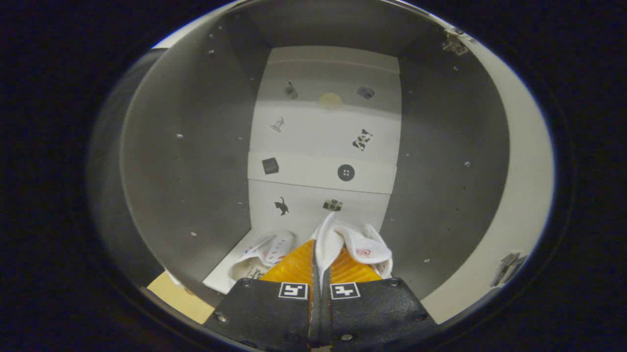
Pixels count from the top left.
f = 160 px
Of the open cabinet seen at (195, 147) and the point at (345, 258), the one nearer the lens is the point at (345, 258).
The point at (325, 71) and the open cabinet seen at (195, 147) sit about 339 mm from each other.
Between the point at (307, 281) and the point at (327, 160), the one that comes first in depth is the point at (307, 281).
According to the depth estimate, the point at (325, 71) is 297 mm from the camera.
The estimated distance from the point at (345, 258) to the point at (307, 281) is 38 mm.
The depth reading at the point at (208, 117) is 183 mm.
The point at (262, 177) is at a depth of 360 mm.
